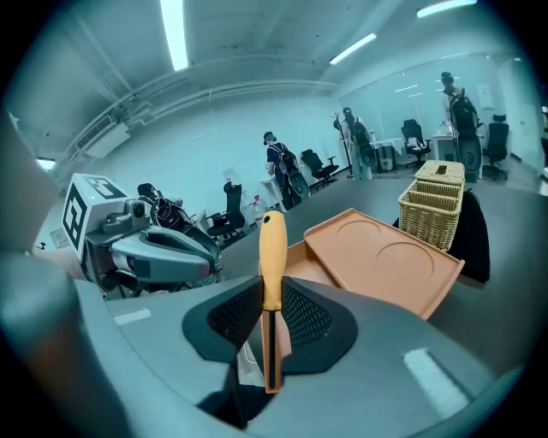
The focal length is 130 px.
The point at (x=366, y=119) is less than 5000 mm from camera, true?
yes

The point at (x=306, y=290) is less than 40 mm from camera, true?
no

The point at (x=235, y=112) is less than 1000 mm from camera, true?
no

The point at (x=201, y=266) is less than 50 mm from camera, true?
no

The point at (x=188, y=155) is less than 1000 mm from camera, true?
no

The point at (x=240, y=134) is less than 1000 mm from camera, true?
no

